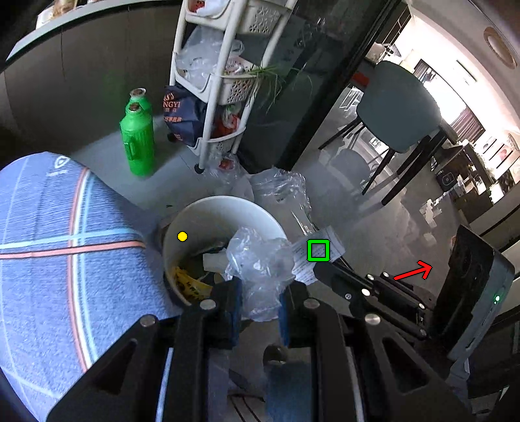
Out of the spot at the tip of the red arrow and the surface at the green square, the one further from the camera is the spot at the tip of the red arrow.
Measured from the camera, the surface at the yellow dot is 12.7 inches away.
